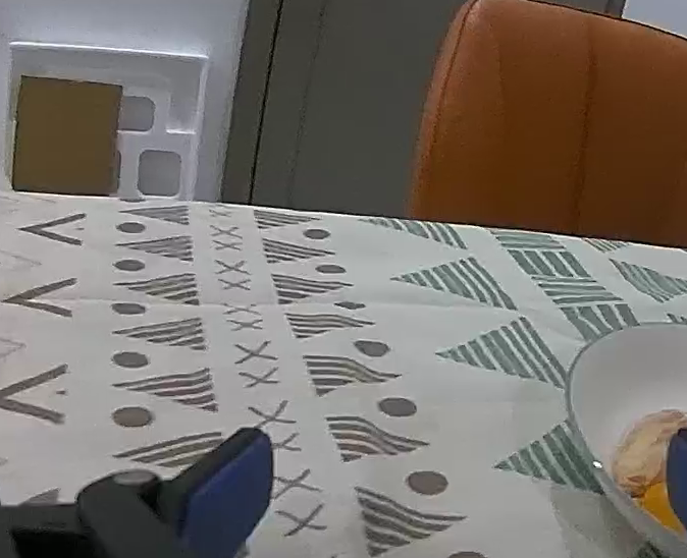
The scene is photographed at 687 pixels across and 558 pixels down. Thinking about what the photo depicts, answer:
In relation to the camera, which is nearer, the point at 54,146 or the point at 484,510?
the point at 484,510

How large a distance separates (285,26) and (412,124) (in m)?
0.387

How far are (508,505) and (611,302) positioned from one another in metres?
0.222

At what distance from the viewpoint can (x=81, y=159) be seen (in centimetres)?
163.6

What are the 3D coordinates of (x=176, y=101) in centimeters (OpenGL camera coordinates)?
(-38.5, 39.5, -165.9)

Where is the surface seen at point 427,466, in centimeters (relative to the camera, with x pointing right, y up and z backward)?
(3.6, -8.4, -33.0)

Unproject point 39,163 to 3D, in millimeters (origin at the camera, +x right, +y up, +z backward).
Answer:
(-700, 254, -1616)

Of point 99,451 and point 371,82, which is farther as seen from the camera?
point 371,82

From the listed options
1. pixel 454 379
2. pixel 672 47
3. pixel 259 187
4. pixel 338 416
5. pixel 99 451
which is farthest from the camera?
pixel 259 187

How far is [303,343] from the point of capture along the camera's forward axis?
15.35 inches

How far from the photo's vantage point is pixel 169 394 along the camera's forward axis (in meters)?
0.344

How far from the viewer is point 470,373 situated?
1.293 feet

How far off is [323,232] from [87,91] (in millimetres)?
1254

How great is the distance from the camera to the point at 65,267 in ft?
1.402

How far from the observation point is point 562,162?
0.822 meters

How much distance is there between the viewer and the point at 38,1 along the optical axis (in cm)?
151.7

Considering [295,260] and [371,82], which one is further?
[371,82]

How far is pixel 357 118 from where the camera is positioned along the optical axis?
1762 millimetres

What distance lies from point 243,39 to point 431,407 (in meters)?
1.429

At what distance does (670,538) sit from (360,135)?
5.194 ft

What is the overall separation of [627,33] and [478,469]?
70.0 cm

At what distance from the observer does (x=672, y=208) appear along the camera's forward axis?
0.859m

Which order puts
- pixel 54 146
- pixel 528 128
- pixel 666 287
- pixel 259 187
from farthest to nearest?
pixel 259 187
pixel 54 146
pixel 528 128
pixel 666 287
